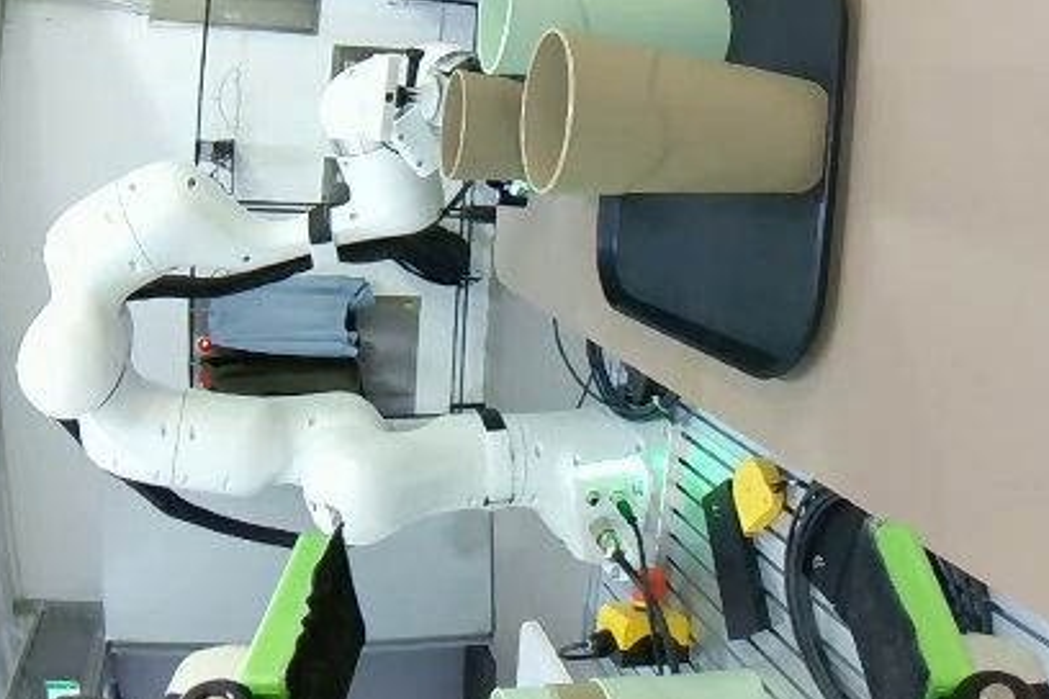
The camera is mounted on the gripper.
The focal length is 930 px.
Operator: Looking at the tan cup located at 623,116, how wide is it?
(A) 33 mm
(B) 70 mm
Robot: B
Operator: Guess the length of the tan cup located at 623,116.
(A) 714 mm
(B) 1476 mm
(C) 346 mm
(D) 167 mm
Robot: D
